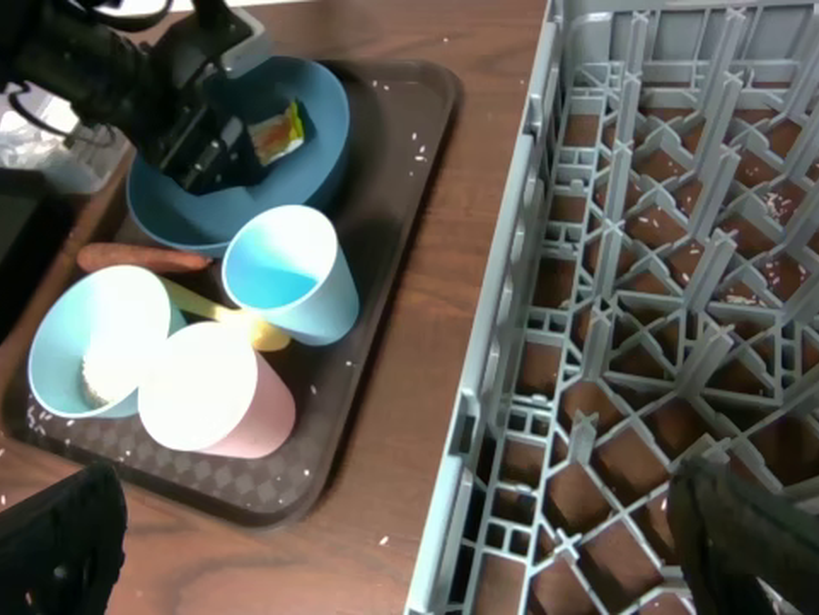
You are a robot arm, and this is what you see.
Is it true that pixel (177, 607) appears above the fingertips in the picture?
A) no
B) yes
A)
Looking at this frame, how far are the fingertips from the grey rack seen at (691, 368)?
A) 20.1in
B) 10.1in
B)
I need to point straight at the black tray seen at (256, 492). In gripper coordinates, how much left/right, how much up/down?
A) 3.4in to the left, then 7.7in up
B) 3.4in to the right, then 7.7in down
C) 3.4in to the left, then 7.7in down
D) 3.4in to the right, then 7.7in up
C)
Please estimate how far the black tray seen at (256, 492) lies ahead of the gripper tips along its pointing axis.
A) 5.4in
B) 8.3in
B)
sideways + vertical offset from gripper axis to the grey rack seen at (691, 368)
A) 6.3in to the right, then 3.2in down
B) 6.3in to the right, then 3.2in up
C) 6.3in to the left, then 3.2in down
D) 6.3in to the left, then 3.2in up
A)
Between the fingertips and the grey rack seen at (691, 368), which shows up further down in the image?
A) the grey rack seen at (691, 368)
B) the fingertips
B)
